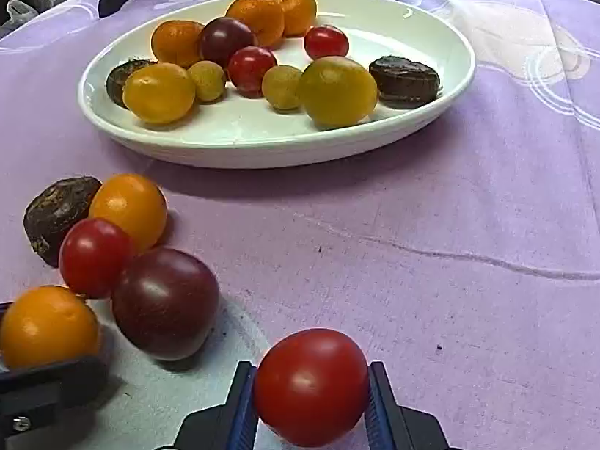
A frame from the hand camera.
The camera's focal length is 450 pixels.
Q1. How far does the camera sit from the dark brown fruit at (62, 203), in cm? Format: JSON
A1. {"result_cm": 18.6}

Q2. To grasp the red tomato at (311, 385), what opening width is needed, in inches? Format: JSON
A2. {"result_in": 1.1}

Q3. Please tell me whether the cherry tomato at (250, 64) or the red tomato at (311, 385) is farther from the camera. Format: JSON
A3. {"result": "cherry tomato"}

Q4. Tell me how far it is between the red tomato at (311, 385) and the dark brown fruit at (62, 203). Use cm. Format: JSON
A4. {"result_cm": 15.3}

